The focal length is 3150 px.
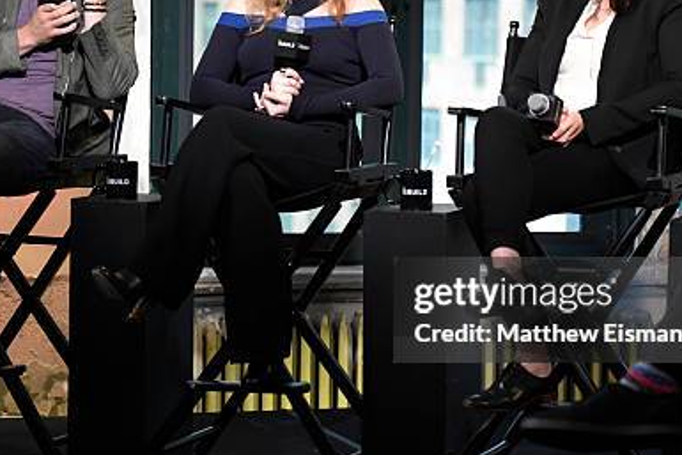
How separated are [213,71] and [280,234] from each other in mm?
1115

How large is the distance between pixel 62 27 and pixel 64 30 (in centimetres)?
2

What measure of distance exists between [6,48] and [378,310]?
1393mm

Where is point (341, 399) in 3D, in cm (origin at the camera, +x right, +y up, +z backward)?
(0, -56, -1027)

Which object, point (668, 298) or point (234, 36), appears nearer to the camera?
point (668, 298)

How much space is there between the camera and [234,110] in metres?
7.49

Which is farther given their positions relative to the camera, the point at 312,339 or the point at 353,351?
the point at 353,351

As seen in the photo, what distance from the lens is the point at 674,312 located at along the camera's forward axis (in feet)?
20.2

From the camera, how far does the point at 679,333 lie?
6.05 metres

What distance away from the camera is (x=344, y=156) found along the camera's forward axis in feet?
25.5

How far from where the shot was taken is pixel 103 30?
827 centimetres

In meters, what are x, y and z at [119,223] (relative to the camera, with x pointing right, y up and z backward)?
(-0.53, 0.01, -7.56)

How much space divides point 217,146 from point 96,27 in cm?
104

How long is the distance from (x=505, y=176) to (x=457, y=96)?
352 cm

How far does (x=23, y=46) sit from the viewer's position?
320 inches

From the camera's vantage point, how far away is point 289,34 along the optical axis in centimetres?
787

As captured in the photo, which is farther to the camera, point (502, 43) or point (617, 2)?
point (502, 43)

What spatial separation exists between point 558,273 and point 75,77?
65.8 inches

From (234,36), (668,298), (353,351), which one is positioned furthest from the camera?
(353,351)

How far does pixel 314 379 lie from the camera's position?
1016 cm

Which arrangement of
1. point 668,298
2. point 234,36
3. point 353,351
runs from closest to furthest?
point 668,298 → point 234,36 → point 353,351

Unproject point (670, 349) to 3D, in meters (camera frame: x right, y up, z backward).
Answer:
(0.62, -0.23, -5.97)

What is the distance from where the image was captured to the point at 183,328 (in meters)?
8.05
